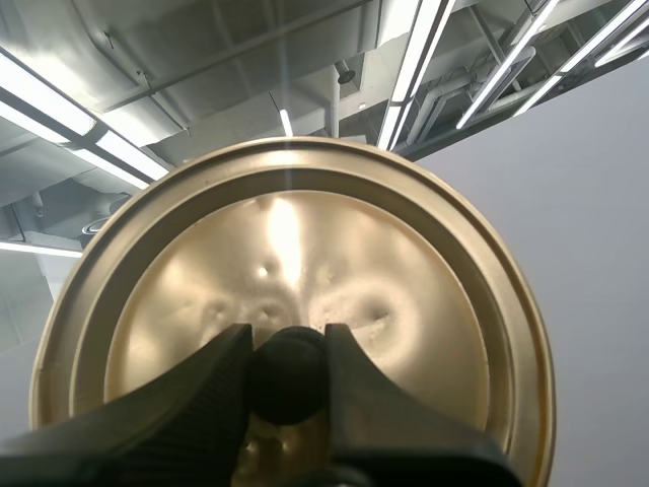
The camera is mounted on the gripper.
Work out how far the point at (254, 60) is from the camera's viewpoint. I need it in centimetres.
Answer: 226.1 cm
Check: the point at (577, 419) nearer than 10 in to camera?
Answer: No
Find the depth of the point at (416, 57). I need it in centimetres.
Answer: 140.4 cm
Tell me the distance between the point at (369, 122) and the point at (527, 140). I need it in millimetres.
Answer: 3529 mm
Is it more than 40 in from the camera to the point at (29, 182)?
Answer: Yes
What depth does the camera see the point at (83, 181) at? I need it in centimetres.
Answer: 293.1 cm
